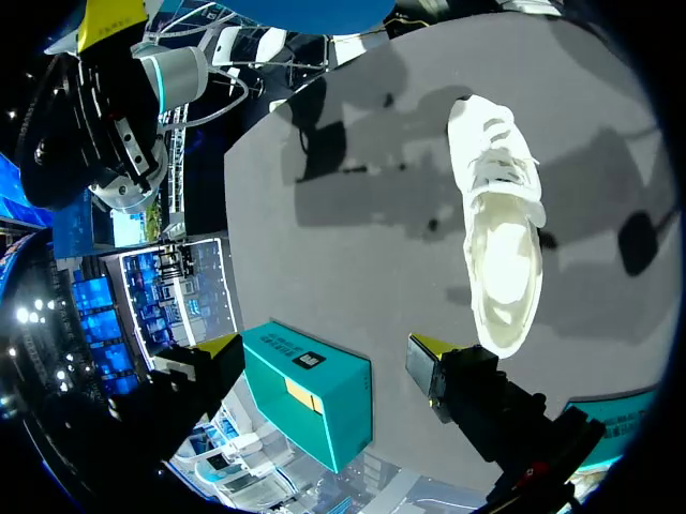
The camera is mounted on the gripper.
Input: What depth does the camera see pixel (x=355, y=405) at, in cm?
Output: Somewhere near 38.7 cm.
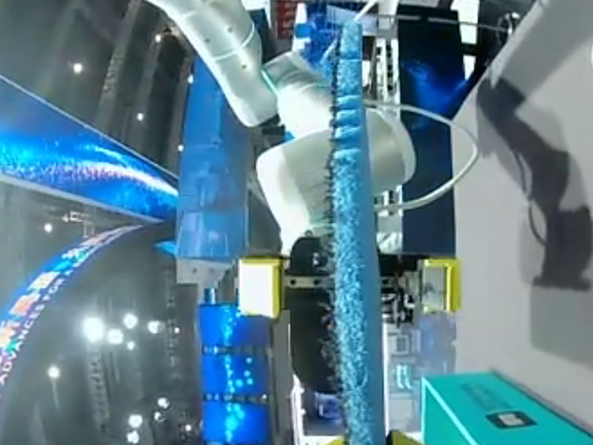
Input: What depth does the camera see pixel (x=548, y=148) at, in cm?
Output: Somewhere near 43.8 cm.
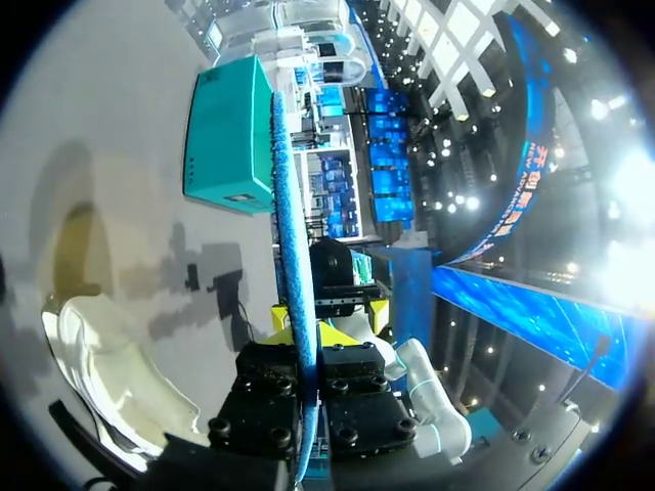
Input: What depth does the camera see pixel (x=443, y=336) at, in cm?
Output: Somewhere near 487.2 cm.
